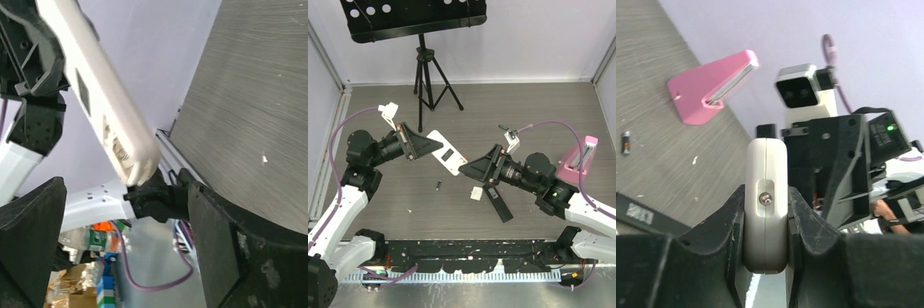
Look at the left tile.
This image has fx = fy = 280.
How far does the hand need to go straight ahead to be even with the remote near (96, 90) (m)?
0.028 m

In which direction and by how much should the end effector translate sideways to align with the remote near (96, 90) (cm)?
1.4 cm to the left

